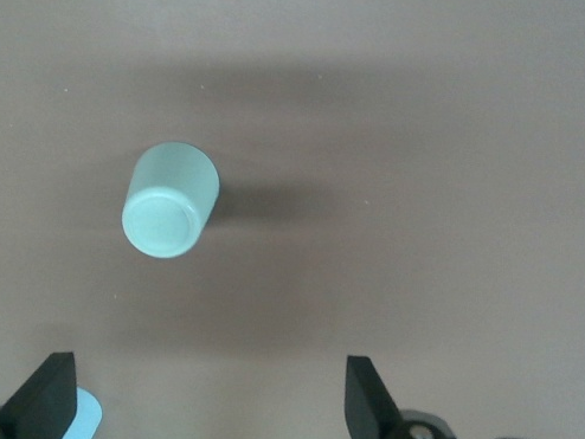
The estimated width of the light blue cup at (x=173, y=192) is 6.2 cm.
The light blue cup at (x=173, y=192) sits 31.9 cm from the camera.
